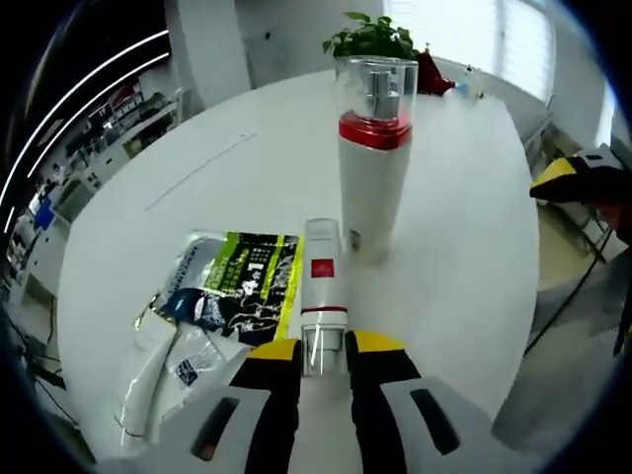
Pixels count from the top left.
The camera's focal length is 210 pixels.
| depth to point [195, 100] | 1849 mm |
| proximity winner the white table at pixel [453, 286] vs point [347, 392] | Point [347, 392] |
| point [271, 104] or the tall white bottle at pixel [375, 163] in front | The tall white bottle at pixel [375, 163] |
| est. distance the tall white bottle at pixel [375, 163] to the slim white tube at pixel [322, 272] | 75 mm |
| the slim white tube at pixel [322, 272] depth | 136 mm |
